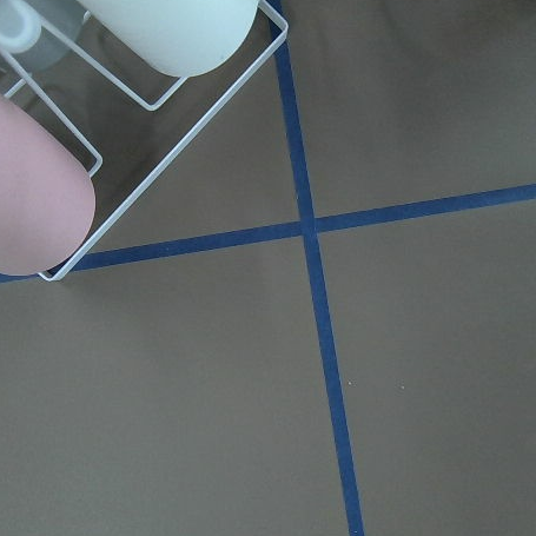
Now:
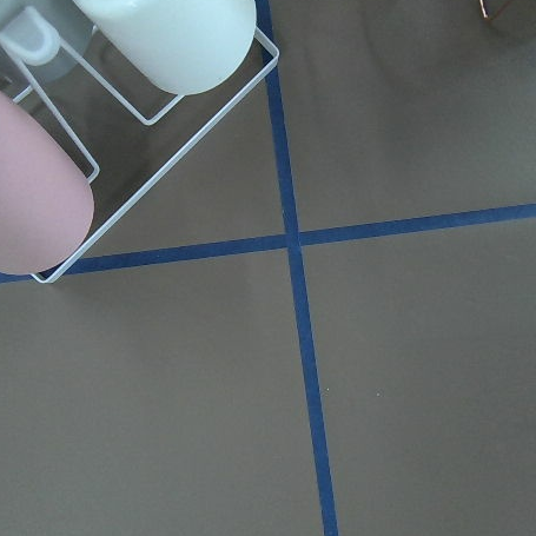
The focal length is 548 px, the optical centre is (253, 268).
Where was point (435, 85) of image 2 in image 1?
[458, 53]
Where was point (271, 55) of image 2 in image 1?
[279, 29]
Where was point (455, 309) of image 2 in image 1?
[484, 294]
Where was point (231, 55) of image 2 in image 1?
[233, 30]
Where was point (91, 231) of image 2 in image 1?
[94, 226]
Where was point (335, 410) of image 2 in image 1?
[357, 404]
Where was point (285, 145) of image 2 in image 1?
[298, 126]
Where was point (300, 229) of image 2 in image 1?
[316, 215]
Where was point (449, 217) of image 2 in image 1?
[476, 196]
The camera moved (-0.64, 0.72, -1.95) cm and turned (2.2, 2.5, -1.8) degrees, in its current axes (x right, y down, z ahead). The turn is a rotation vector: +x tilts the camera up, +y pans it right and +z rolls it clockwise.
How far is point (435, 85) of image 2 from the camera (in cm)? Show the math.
Match in image 1: (458, 53)
Lens distortion: small
With the camera's turn undone = (458, 53) rotated by (-2.2, -2.5, 1.8) degrees = (435, 86)
Parallax in y = 86 - 85 = 1 px, too small to triangulate
Estimated depth: about 39.2 cm
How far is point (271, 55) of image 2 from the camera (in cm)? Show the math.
Match in image 1: (279, 29)
Lens distortion: small
With the camera's turn undone = (279, 29) rotated by (-2.2, -2.5, 1.8) degrees = (262, 54)
Parallax in x = 262 - 271 = -9 px, too small to triangulate
Estimated depth: about 38.6 cm
